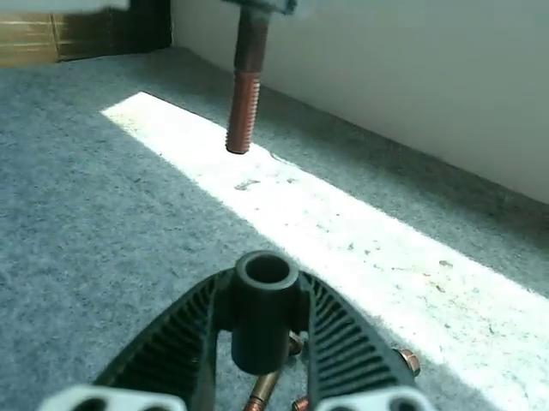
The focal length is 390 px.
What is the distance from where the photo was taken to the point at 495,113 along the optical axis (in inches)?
16.01

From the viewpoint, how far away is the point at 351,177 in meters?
0.405

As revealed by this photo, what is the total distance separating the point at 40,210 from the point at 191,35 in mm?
472

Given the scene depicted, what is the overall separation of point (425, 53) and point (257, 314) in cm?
41.0

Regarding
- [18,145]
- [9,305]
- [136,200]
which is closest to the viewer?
[9,305]

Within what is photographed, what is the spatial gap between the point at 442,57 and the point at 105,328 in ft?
1.339

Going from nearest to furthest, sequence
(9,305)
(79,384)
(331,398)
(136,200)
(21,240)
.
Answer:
(331,398), (79,384), (9,305), (21,240), (136,200)

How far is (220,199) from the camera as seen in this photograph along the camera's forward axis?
1.136 ft

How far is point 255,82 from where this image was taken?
5.29 inches

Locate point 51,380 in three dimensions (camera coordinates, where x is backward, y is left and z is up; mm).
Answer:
(-202, 121, -91)

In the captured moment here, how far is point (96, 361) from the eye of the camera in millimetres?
213

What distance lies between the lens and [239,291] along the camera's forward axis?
0.111m

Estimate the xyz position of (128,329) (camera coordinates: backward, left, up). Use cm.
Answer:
(-23.1, 9.3, -7.3)

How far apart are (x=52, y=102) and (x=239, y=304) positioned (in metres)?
0.472

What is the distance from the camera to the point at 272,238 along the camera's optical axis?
311 millimetres

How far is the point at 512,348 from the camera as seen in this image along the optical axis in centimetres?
25.1

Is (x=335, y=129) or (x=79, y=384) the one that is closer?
(x=79, y=384)

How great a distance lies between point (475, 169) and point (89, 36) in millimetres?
599

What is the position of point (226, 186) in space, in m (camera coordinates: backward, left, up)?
(-0.364, 0.054, 0.019)

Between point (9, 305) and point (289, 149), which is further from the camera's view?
point (289, 149)

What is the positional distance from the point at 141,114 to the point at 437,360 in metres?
0.409

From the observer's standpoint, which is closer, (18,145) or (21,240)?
(21,240)

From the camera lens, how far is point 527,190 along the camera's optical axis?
41.4 centimetres
